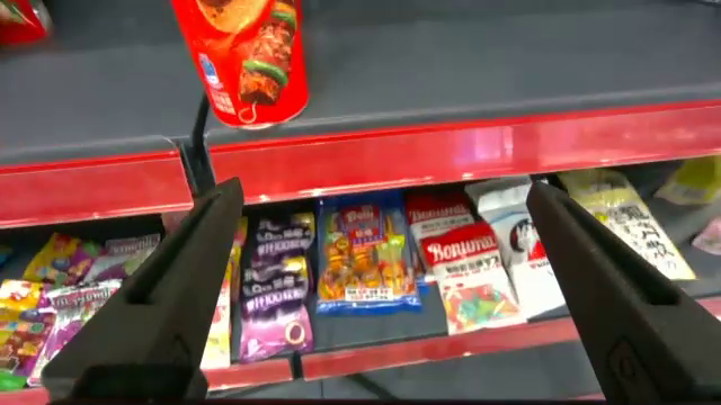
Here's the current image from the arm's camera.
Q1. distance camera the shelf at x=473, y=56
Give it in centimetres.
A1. 27.8

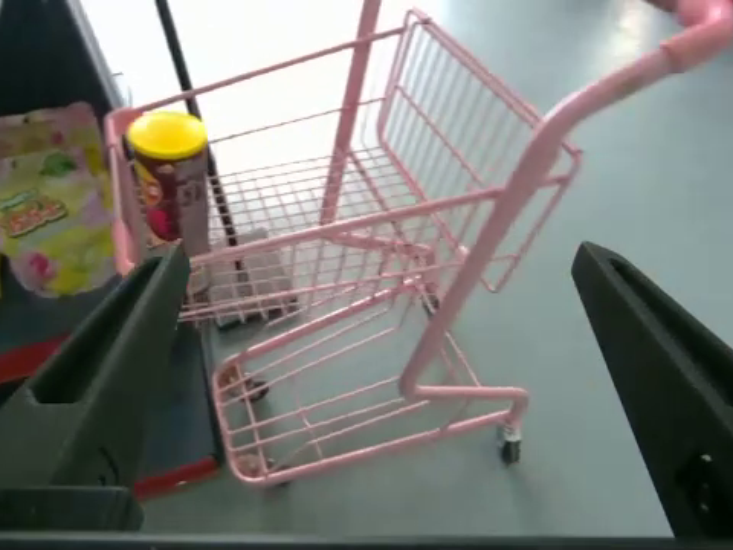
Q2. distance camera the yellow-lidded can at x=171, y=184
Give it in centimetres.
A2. 44.4

